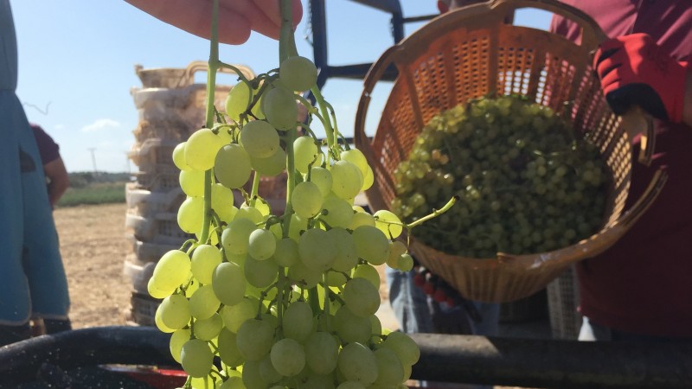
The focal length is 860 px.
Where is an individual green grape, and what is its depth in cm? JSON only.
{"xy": [228, 283], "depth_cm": 43.8}
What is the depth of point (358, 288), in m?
0.445
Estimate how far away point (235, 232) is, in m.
0.440
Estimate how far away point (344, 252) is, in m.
0.441
